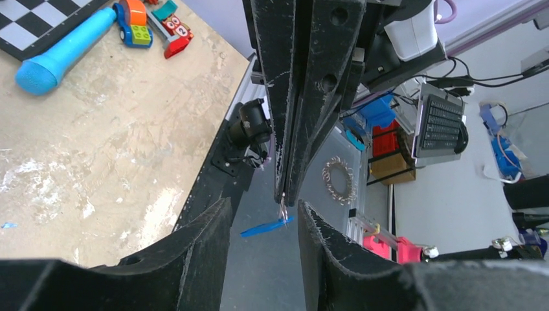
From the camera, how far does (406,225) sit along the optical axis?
261.1cm

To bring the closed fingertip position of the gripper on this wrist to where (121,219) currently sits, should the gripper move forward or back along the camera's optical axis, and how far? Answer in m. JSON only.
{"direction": "forward", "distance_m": 0.325}

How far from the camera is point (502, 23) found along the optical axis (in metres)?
0.598

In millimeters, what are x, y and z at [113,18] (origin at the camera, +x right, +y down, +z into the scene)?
(-334, -281, 555)

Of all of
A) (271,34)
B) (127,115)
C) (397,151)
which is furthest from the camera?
(397,151)

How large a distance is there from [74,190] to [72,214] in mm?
38

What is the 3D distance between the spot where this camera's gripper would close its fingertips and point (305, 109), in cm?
5.6

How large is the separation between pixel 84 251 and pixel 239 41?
639 mm

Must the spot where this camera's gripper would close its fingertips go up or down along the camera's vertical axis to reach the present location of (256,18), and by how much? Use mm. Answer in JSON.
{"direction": "up", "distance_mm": 91}

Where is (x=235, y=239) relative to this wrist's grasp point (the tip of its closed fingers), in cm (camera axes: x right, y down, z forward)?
(-8.6, 15.4, 46.0)

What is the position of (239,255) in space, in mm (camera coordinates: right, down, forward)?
(-85, 212, 602)

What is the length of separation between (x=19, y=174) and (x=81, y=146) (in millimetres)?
89

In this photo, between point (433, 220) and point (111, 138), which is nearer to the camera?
point (111, 138)

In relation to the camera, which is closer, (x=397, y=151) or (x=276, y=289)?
(x=276, y=289)

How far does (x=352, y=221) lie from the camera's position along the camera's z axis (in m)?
0.916

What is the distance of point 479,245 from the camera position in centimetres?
214.7

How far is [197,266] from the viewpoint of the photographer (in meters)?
0.082

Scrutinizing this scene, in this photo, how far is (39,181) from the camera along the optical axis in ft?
1.360

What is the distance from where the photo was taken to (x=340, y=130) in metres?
1.050

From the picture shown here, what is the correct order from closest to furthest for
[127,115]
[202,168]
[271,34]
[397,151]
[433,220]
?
[271,34], [127,115], [202,168], [397,151], [433,220]

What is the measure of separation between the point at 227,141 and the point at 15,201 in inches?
15.26

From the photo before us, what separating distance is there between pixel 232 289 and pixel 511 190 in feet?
8.624

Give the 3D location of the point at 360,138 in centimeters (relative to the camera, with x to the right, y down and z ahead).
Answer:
(33.9, -8.1, 114.8)

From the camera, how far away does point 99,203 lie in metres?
0.459

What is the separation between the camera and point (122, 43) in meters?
0.572

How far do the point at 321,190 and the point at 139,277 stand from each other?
2.713 feet

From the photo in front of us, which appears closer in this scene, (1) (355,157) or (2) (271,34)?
(2) (271,34)
